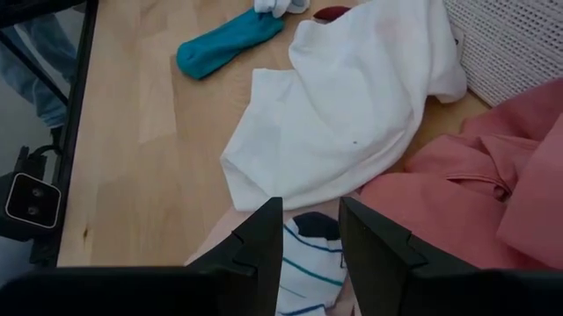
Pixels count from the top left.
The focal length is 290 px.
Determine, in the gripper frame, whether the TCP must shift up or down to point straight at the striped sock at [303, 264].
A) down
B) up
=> A
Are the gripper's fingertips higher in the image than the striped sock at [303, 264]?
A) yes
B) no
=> A
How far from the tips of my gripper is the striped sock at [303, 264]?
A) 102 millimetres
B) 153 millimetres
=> A
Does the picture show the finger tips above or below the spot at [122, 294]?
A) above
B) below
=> A
